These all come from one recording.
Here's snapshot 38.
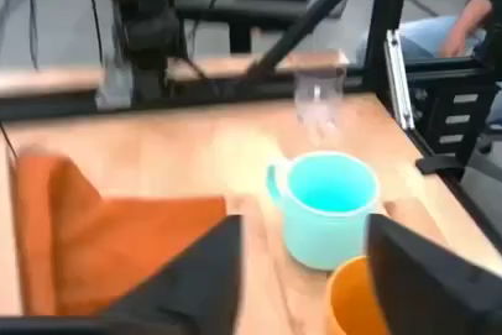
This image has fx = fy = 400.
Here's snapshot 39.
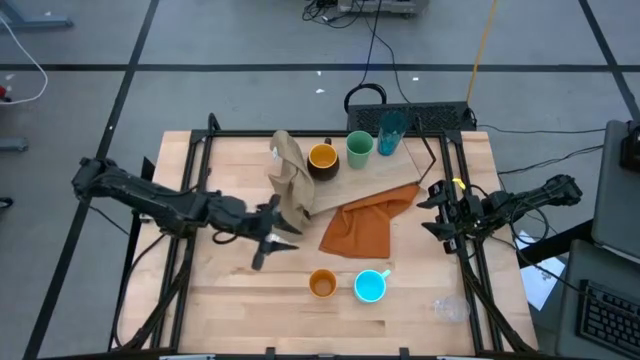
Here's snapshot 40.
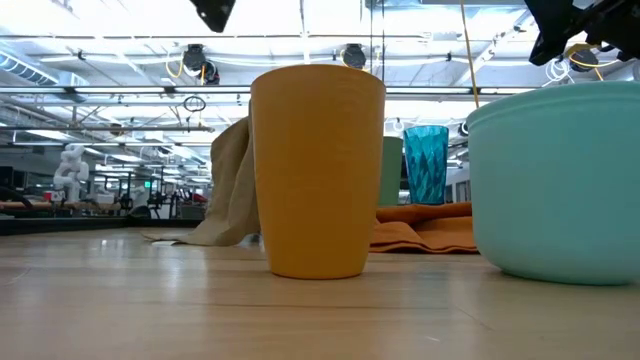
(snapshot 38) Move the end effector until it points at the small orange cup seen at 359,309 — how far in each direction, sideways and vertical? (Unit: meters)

right: 0.056 meters, down: 0.147 meters

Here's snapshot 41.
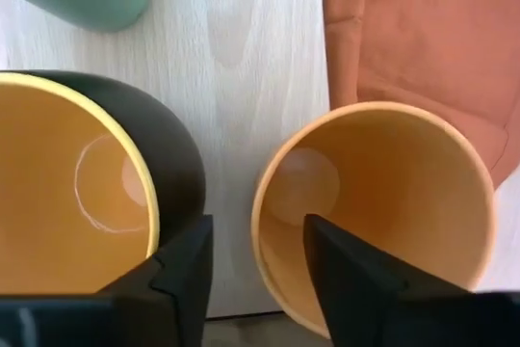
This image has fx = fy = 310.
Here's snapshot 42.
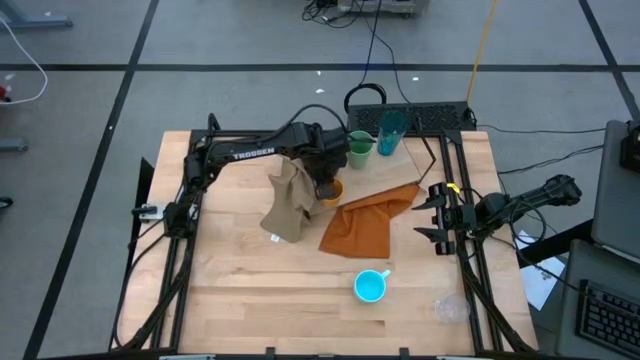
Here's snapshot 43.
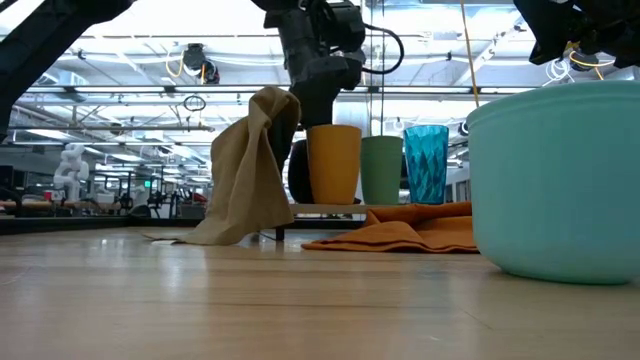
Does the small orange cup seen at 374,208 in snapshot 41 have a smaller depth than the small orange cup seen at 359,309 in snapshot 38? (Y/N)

Y

